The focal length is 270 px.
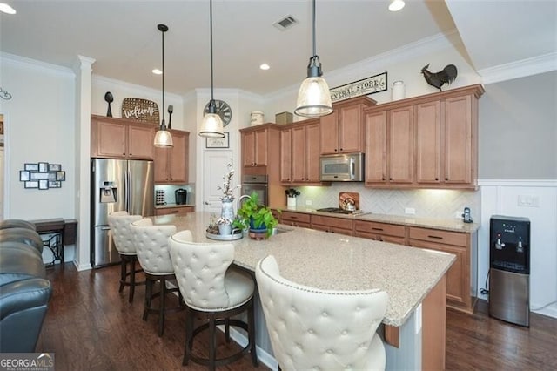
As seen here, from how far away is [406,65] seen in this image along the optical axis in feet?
12.2

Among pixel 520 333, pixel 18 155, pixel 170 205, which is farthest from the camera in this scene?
pixel 170 205

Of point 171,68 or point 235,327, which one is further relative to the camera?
point 171,68

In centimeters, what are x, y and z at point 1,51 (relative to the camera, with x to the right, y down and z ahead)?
(-393, -189, 382)

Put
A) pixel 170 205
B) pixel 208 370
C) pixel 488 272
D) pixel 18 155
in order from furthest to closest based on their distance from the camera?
pixel 170 205
pixel 18 155
pixel 488 272
pixel 208 370

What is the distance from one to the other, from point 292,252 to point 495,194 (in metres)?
2.62

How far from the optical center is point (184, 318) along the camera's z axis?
8.77 feet

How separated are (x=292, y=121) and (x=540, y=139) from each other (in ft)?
11.3

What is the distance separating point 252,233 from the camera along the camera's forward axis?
2252mm

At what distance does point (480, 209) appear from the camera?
123 inches

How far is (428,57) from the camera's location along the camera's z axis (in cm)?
352

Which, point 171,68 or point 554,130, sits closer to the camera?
point 554,130

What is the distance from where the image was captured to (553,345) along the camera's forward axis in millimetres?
2246

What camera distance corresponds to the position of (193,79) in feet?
16.0

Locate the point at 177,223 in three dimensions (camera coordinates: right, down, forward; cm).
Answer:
(-116, 43, 309)

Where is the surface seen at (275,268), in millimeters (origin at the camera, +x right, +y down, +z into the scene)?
(-14, 393, 1274)

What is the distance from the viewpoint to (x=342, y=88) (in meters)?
4.39

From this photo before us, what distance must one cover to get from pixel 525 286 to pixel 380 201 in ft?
5.87

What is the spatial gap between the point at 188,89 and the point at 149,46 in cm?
174

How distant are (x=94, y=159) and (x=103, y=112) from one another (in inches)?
45.4

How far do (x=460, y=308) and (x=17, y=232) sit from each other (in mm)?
4009

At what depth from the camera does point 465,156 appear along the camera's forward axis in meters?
2.97
